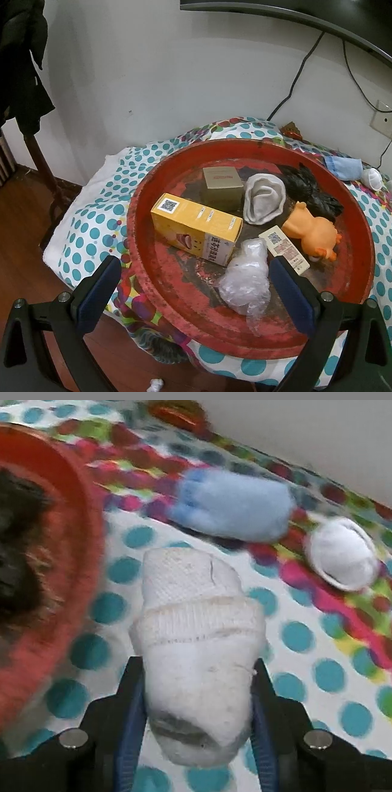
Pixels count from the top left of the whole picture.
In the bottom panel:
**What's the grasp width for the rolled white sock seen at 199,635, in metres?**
0.036

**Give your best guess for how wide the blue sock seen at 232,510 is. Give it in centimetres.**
5.3

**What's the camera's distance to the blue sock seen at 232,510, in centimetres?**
27.4

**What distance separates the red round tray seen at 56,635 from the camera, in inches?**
6.8

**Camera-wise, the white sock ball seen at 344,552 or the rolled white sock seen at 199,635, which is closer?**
rolled white sock

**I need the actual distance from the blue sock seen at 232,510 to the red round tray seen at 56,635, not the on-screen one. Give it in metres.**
0.158

